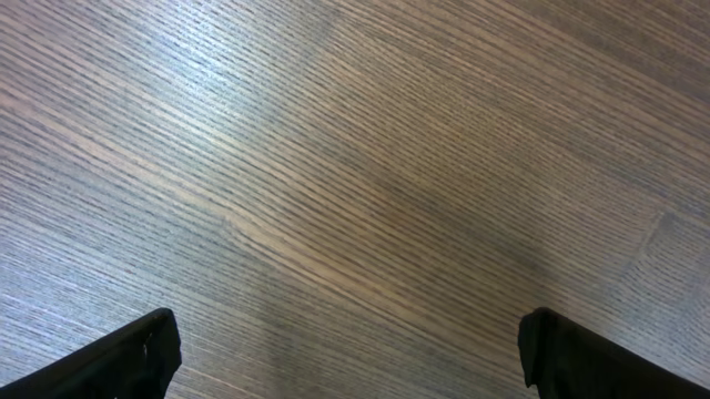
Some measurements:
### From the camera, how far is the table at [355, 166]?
0.147 meters

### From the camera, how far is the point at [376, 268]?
0.152 meters

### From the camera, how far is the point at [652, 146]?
0.154 meters

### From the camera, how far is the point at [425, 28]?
0.144 meters

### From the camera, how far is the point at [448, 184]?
0.150 meters

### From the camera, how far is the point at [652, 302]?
0.161 meters

